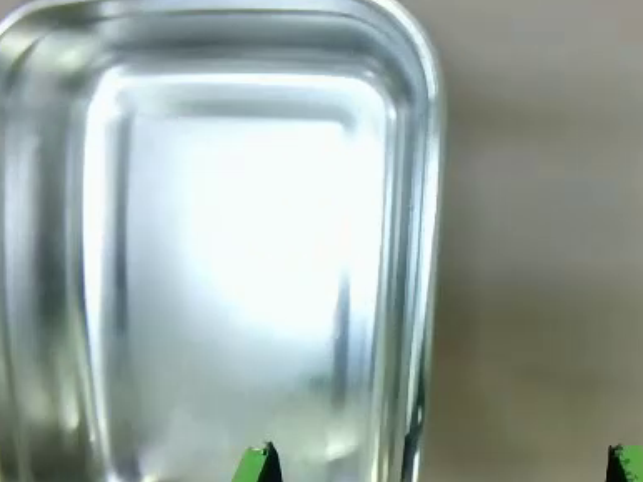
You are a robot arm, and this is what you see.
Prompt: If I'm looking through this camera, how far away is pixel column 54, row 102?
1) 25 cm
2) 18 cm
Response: 2

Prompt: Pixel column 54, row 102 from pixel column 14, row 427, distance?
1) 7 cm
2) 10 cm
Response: 2

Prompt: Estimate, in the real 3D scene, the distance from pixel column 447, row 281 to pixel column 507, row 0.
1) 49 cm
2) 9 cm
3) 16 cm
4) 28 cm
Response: 2

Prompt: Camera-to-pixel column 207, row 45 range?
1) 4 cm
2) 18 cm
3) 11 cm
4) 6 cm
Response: 2

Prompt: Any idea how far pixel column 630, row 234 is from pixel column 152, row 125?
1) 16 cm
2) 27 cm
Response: 1

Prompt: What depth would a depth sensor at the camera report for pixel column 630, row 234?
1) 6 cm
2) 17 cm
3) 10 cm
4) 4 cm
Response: 2

